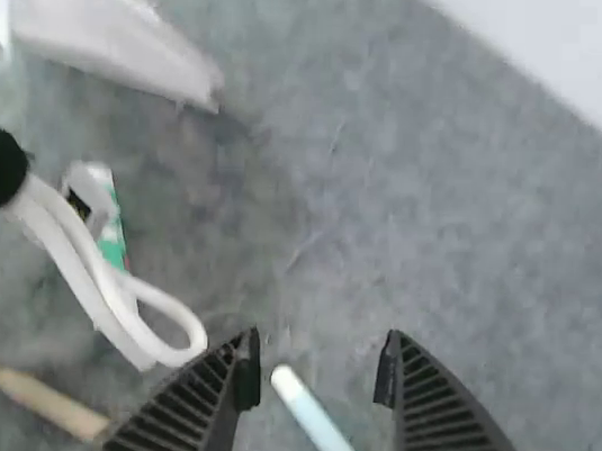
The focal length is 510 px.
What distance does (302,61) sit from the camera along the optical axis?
329 millimetres

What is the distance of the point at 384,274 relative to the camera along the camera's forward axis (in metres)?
0.28

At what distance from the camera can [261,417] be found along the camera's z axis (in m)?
0.23

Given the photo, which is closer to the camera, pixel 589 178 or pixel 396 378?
pixel 396 378

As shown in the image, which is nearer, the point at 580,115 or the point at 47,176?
the point at 47,176

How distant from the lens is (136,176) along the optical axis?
270 mm

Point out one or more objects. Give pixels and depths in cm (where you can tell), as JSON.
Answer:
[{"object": "glue stick", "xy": [100, 213]}, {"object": "pale blue-tipped stick", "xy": [314, 426], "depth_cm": 23.4}]

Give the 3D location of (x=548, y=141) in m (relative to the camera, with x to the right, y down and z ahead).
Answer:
(0.166, -0.057, 0.344)

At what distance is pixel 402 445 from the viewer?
0.09 meters

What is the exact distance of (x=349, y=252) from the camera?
27.7 centimetres

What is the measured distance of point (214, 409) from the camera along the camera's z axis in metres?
0.10

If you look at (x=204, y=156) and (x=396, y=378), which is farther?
(x=204, y=156)

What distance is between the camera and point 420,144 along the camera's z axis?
32.0 cm

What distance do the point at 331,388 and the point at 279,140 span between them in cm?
14.3

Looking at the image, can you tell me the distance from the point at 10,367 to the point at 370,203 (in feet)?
0.65

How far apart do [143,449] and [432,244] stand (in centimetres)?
23.1

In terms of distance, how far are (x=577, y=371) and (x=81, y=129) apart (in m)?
0.30

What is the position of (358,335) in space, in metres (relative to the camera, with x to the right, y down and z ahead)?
(0.029, 0.057, 0.258)
